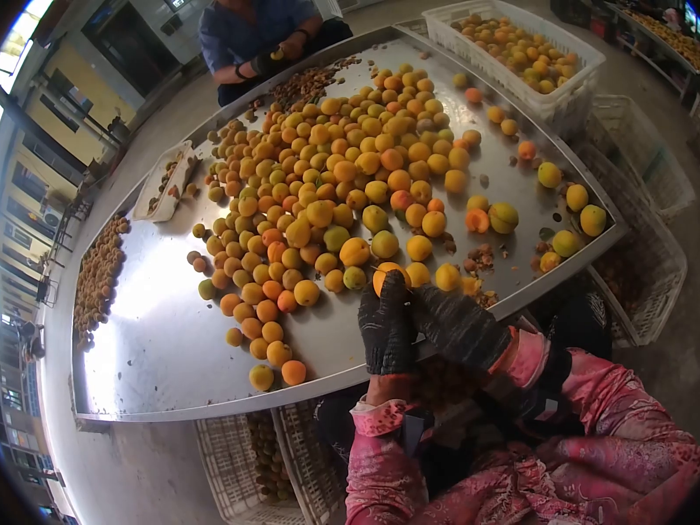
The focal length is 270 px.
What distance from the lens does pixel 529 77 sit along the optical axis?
40.7cm

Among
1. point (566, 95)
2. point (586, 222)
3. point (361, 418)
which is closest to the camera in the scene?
point (361, 418)

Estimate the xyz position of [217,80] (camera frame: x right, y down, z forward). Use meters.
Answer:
(-0.517, -0.687, 0.762)

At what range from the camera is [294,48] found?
26.20 inches

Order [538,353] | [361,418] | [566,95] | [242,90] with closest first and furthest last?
1. [538,353]
2. [361,418]
3. [566,95]
4. [242,90]

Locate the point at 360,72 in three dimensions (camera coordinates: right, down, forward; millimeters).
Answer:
(29, -602, 699)

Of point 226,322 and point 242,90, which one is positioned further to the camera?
point 242,90

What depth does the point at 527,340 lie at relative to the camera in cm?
24.5

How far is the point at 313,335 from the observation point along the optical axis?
0.48 metres

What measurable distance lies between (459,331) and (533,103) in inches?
19.90

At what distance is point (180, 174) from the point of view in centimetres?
74.9

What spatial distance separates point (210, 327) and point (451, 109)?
76.9 cm

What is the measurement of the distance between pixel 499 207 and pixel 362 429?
1.258 feet

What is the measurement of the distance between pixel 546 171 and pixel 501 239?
0.16m

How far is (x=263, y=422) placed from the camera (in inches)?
30.85

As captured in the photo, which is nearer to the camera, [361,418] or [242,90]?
[361,418]

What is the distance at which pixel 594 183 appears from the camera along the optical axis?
319 mm

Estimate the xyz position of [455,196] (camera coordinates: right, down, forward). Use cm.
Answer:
(20.5, -12.9, 48.7)

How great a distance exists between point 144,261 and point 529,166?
1163 millimetres

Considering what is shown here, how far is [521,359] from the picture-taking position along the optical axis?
0.766 feet

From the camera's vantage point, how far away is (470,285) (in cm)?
39.1

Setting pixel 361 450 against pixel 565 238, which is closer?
pixel 361 450

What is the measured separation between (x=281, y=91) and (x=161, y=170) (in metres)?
0.57
